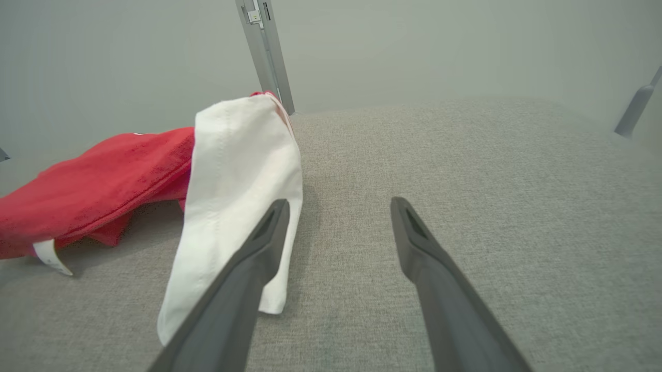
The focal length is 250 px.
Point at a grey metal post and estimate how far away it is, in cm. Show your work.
Location: (264, 51)
Edge pixels: (252, 60), (282, 52)
Size in the image = sqrt((282 - 252)^2 + (60 - 52)^2) = 31 px
Physical size ≈ 7.4 cm
Distance = focal length * physical size / size in the image = 250 * 7.4 / 31 = 59.7 cm
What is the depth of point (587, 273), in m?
0.156
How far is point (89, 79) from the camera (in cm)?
63.8
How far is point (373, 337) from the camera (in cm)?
14.2
